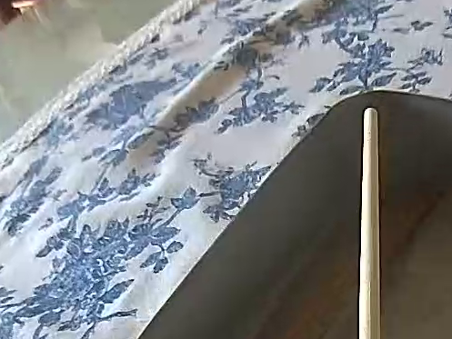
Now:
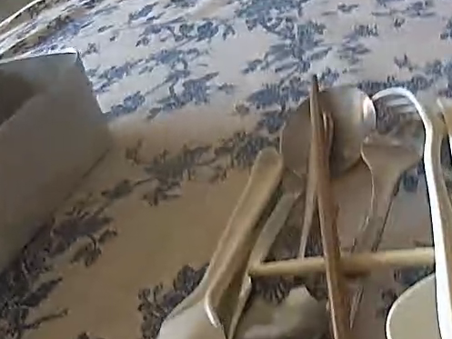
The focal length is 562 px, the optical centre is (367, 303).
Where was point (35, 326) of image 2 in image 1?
out of view
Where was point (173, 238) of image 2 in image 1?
out of view
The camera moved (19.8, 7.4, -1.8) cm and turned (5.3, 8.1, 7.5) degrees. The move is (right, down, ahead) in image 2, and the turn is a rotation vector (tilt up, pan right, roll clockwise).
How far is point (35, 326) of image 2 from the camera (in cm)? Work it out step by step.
Same point in image 1: out of view, so can't triangulate
Estimated depth ≈ 19.0 cm
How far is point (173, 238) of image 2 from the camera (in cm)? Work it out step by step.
Same point in image 1: out of view, so can't triangulate
Estimated depth ≈ 21.4 cm
